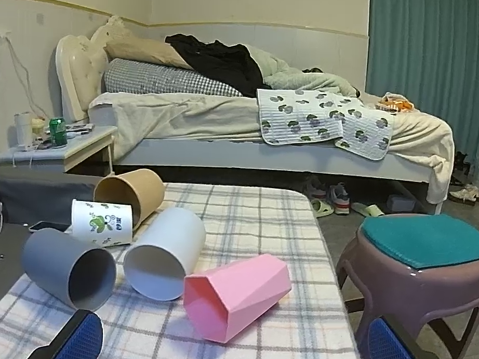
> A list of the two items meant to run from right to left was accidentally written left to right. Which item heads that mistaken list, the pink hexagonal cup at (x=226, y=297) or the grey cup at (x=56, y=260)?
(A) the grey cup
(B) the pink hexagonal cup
(A)
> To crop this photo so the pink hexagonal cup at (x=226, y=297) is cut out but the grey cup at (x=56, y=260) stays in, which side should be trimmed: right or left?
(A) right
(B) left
(A)
